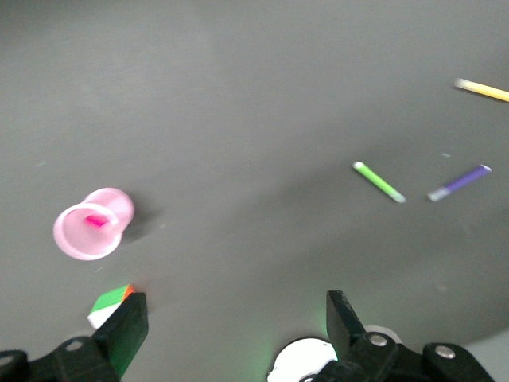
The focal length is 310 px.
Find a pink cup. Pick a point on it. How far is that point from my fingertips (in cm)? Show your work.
Where the fingertips would meet: pixel (237, 311), depth ≈ 16.4 cm
Pink cup: pixel (89, 228), depth ≈ 52.2 cm
Forward = object depth − fingertip depth = 52.2 − 16.4 = 35.8 cm
Right of the fingertips ≈ -27.5 cm
Down from the fingertips ≈ -0.4 cm
Distance = √(forward² + right² + down²) = √(35.8² + (-27.5)² + (-0.4)²) = 45.1 cm
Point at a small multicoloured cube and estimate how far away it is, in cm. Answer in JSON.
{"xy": [110, 300], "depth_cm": 56.5}
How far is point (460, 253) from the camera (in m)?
0.690
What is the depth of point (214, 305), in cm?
63.9
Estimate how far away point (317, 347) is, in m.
0.687
